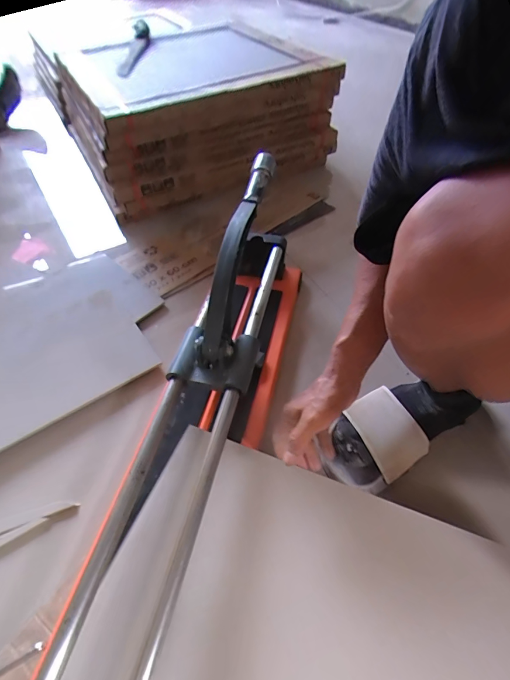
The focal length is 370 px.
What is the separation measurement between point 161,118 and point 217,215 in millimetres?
232

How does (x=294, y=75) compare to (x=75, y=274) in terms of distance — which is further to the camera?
(x=294, y=75)

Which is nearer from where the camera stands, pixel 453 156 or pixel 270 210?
pixel 453 156

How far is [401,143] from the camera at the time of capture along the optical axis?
26.0 centimetres

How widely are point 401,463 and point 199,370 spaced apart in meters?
0.294

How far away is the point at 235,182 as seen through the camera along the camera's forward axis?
0.932 metres

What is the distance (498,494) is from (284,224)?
653 mm

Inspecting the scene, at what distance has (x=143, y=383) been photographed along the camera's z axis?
1.988ft

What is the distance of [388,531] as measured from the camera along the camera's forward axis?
1.424 ft

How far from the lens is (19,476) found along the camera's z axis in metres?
0.507

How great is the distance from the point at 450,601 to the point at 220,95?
3.290 feet

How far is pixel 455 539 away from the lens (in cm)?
42.1

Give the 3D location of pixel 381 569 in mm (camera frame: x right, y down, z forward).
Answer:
(145, 262, 421)

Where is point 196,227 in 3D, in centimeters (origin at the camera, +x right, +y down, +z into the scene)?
(-13.8, -26.8, 87.4)

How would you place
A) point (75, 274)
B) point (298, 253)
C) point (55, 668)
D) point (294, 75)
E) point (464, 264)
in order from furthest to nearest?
1. point (294, 75)
2. point (298, 253)
3. point (75, 274)
4. point (55, 668)
5. point (464, 264)

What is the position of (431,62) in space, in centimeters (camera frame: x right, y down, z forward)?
(10.5, -16.5, 21.9)

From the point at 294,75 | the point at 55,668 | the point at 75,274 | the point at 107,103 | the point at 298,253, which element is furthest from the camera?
the point at 107,103

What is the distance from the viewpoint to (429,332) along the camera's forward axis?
0.781ft

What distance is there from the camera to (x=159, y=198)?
85.9 cm

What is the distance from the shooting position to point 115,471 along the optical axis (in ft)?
1.708

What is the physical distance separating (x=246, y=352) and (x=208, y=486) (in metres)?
0.180

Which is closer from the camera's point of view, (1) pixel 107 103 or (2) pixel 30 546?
(2) pixel 30 546
